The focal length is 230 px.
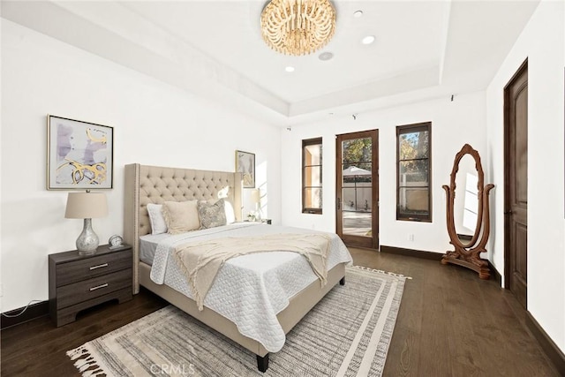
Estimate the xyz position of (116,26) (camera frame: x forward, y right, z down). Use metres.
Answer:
(2.19, -1.56, -1.52)

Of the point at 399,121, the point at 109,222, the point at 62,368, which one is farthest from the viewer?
the point at 399,121

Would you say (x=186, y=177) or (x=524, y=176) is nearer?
(x=524, y=176)

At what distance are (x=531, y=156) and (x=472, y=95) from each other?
2.06 meters

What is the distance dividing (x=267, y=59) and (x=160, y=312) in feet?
10.5

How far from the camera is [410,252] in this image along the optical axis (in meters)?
4.01

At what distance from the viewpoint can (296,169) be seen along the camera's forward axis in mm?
5367

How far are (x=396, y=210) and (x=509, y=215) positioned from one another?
1.62 metres

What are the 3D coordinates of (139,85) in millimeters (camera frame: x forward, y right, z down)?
(2938, -1804, -1299)

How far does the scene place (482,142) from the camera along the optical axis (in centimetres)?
347

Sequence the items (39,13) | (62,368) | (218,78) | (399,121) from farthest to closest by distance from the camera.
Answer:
1. (399,121)
2. (218,78)
3. (39,13)
4. (62,368)

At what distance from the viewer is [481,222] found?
10.4ft

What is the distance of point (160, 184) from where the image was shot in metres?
3.07

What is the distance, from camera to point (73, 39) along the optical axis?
88.1 inches

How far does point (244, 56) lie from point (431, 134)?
3.19m

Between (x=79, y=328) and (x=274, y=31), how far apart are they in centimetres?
313

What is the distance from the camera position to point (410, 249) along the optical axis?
13.2 ft

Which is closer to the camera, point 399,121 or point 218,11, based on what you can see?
point 218,11

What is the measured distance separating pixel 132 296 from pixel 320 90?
4.04 m

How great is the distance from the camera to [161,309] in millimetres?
2297

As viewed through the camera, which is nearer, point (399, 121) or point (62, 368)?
point (62, 368)

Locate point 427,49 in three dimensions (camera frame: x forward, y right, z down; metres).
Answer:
(2.89, 1.80, -1.73)

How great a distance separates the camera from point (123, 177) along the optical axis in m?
2.81
